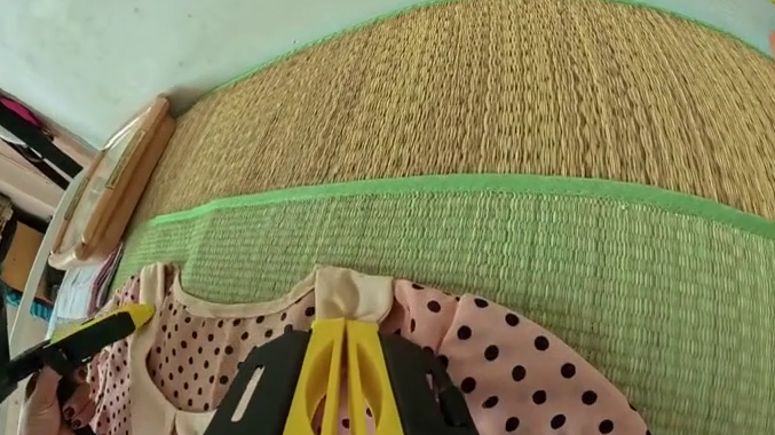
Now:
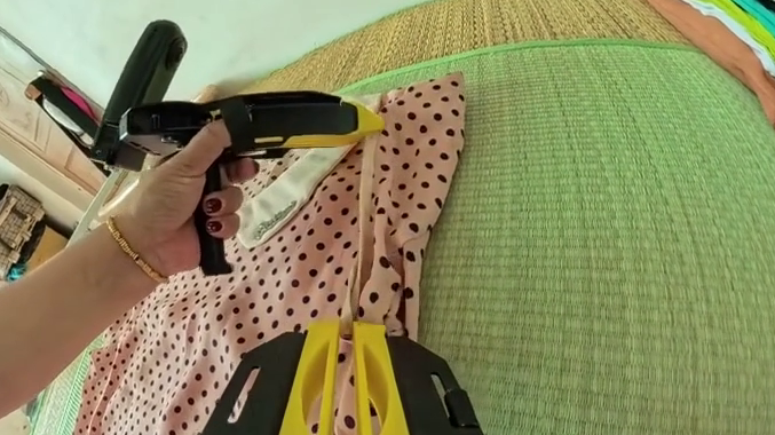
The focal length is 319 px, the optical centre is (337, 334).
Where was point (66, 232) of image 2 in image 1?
[40, 226]
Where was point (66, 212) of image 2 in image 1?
[37, 206]
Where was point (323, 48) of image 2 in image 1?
[306, 54]
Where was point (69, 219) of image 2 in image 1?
[41, 211]
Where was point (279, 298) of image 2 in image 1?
out of view
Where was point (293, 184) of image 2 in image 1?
out of view
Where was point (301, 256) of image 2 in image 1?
out of view
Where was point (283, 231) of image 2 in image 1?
out of view
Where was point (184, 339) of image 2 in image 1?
out of view
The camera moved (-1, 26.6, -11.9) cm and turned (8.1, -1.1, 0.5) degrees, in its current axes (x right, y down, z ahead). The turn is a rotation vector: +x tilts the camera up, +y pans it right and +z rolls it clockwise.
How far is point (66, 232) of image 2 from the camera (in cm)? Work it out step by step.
Same point in image 1: (40, 226)
Lens distortion: too large to triangulate
Depth ≈ 189.7 cm
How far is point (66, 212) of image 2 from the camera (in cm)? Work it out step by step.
Same point in image 1: (37, 206)
Lens distortion: too large to triangulate
Depth ≈ 162.3 cm
